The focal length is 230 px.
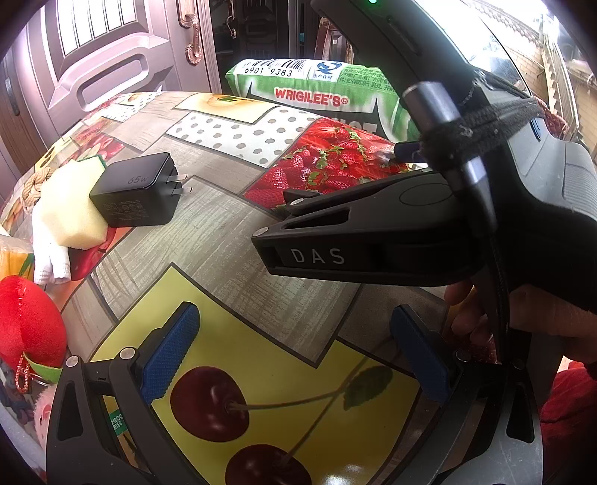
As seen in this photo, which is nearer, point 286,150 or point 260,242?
point 260,242

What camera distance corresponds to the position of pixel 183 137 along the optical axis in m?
0.216

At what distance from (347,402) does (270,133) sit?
0.219m

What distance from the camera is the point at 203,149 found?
0.200 m

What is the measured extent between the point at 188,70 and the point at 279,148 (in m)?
0.922

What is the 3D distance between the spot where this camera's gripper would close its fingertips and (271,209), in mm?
64

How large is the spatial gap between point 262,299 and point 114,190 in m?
0.124

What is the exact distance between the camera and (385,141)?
7.47 inches

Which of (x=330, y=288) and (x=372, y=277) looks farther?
(x=330, y=288)

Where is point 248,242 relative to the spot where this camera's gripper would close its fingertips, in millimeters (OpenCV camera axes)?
(-29, -36, 8)

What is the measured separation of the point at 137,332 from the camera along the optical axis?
0.333 feet

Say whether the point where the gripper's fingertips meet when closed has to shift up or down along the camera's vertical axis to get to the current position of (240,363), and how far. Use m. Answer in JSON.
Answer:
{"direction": "down", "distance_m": 0.022}

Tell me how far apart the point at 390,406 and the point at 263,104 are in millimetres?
299

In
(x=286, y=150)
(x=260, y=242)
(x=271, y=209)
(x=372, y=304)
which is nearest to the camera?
(x=260, y=242)

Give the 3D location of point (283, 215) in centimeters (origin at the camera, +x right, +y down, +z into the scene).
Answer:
(-0.8, -1.9, 15.0)

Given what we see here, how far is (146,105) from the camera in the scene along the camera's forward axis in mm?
296

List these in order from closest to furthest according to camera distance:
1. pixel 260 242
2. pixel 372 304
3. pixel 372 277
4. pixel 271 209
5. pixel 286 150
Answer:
pixel 372 277 → pixel 260 242 → pixel 372 304 → pixel 271 209 → pixel 286 150

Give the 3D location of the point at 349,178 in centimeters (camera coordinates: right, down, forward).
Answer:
(4.1, -5.0, 16.6)

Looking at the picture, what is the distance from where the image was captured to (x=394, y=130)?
0.387 metres

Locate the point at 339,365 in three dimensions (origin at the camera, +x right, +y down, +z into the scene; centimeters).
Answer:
(2.1, 5.7, 9.6)

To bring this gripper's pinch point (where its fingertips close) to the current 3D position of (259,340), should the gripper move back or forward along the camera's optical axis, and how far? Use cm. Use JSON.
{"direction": "back", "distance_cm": 2.6}

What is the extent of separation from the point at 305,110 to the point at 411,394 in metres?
0.539

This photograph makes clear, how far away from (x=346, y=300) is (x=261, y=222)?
0.239 ft

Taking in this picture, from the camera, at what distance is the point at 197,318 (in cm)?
10.6

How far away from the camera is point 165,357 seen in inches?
2.93

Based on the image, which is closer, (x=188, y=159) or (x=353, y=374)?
(x=353, y=374)

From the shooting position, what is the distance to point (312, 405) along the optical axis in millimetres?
85
